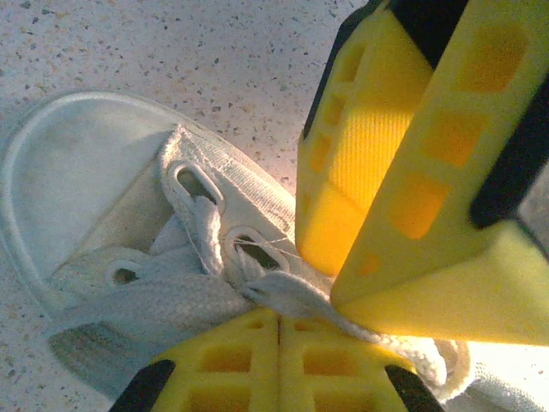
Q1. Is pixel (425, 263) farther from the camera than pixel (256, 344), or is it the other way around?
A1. My answer is pixel (256, 344).

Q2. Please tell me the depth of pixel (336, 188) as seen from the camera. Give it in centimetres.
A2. Roughly 8.3 cm.

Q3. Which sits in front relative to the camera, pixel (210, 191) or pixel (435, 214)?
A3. Pretty sure it's pixel (435, 214).

